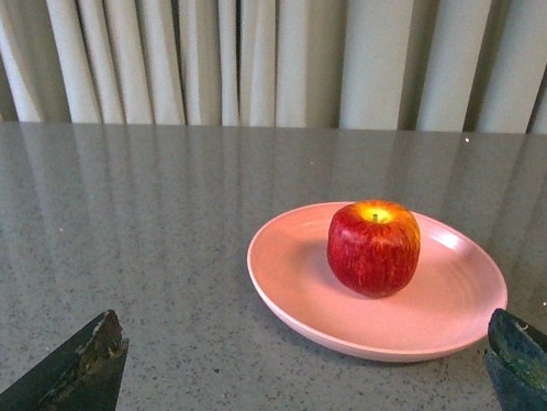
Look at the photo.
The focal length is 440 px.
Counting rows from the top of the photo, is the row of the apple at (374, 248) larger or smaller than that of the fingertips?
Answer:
Smaller
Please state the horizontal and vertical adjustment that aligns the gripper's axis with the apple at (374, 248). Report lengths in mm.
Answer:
Right: 71 millimeters and down: 96 millimeters
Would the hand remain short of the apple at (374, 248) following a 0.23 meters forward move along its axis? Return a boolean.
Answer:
False
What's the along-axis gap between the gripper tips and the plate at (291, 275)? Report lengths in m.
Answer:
Approx. 0.214 meters
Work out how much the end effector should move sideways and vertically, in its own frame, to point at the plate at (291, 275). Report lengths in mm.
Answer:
Right: 19 millimeters and down: 147 millimeters
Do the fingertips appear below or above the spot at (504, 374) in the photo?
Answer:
Above
